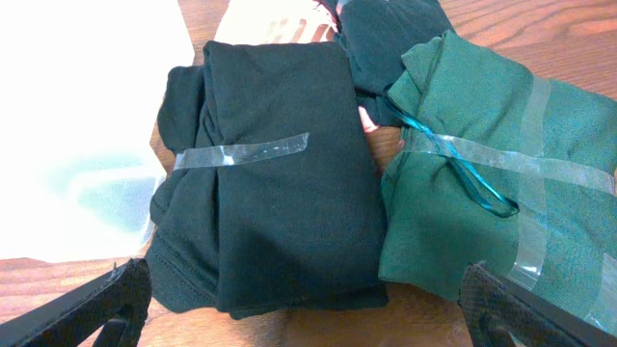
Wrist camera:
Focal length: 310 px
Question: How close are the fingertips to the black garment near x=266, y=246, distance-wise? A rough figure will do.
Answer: About 8 centimetres.

